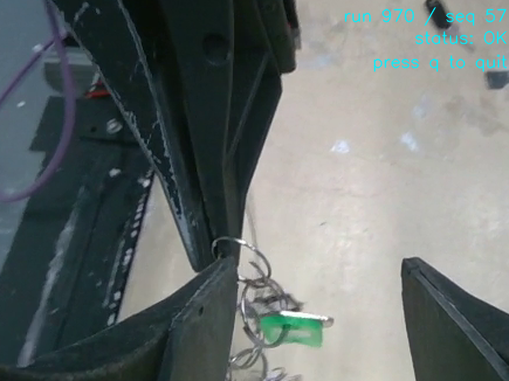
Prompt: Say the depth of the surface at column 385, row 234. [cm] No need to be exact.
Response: 47cm

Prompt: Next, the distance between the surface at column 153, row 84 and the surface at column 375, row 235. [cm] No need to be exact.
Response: 35cm

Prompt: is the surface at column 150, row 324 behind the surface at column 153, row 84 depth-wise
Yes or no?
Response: no

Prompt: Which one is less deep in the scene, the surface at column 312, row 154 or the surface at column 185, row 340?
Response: the surface at column 185, row 340

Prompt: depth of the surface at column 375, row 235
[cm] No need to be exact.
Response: 47cm

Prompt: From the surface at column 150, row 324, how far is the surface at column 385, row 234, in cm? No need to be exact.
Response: 40cm

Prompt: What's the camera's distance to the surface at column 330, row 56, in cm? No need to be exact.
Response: 55cm

